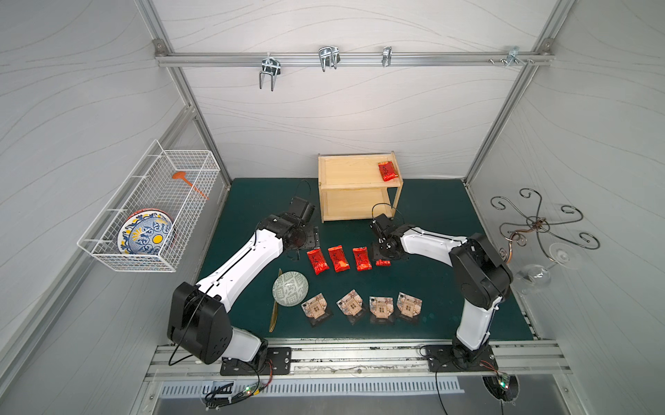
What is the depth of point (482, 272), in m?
0.50
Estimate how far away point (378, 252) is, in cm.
88.0
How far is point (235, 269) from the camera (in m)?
0.48
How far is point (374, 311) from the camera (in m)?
0.84
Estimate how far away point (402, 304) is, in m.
0.86
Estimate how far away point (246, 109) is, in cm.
98.7
